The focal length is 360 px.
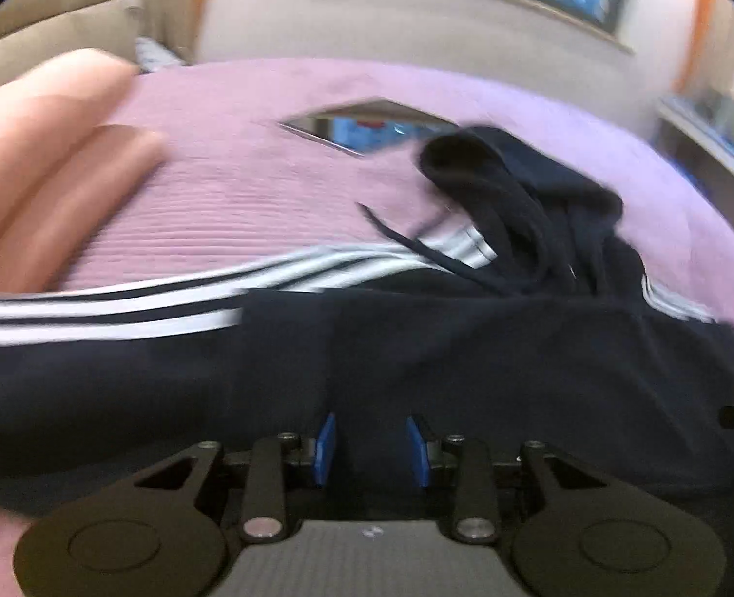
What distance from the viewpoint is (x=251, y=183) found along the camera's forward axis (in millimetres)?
326

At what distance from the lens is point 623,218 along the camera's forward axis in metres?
0.372

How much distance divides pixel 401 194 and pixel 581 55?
1738mm

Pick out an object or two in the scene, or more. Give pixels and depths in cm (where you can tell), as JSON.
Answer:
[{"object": "dark navy hoodie", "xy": [422, 357]}, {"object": "pink bedspread", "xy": [256, 191], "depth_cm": 31.5}]

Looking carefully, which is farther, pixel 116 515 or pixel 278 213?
pixel 278 213

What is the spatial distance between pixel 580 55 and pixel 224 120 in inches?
68.18

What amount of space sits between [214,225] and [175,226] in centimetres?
3.7

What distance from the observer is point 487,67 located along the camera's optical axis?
1.340 m

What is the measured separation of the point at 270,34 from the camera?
1267 mm

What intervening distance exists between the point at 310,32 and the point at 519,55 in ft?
3.144

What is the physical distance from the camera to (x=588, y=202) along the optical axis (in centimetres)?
33.1

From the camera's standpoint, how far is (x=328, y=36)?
4.205 feet

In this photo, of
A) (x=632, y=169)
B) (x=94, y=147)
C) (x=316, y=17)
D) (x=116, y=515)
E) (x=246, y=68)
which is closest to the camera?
(x=116, y=515)

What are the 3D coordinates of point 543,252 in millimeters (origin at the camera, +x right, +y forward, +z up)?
(139, 257, 38)

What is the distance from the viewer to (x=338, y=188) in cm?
32.6

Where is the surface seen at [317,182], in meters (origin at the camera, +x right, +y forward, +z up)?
(-0.048, 0.332, 0.112)

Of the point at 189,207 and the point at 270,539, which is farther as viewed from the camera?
the point at 189,207

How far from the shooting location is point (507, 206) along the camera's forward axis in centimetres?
29.1
